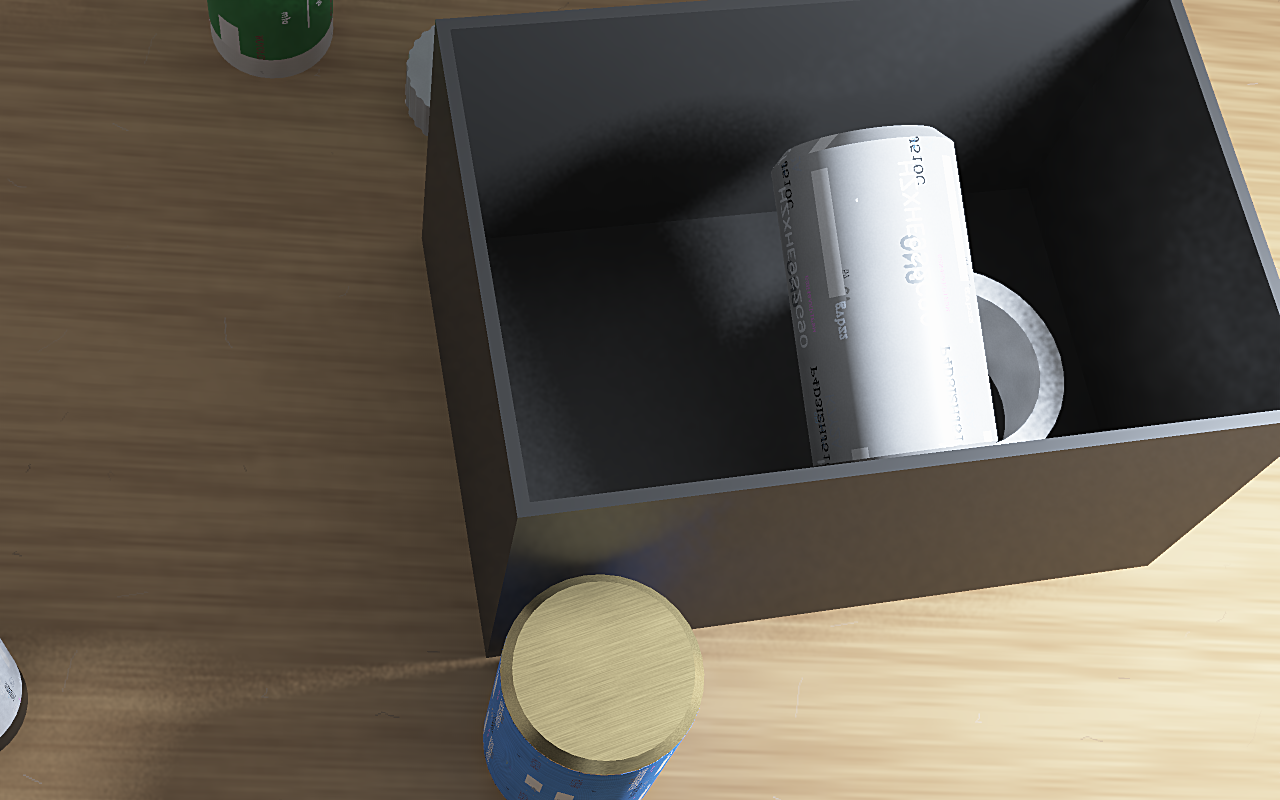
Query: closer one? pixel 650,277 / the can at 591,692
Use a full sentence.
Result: Between pixel 650,277 and the can at 591,692, the one closer to the camera is the can at 591,692.
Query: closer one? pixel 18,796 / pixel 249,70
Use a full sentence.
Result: Between pixel 18,796 and pixel 249,70, the one closer to the camera is pixel 18,796.
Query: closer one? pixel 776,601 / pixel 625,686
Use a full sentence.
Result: Between pixel 776,601 and pixel 625,686, the one closer to the camera is pixel 625,686.
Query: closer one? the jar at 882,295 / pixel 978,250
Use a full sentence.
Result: Between the jar at 882,295 and pixel 978,250, the one closer to the camera is the jar at 882,295.
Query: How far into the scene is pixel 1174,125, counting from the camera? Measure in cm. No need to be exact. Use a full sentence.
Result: The camera sees pixel 1174,125 at a depth of 75 cm.
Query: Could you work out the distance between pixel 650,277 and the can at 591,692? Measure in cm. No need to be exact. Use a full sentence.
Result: Taking depth into account, pixel 650,277 and the can at 591,692 are 25 cm apart.
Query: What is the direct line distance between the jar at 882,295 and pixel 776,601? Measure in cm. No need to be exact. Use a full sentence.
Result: Between the jar at 882,295 and pixel 776,601, the distance is 14 cm.
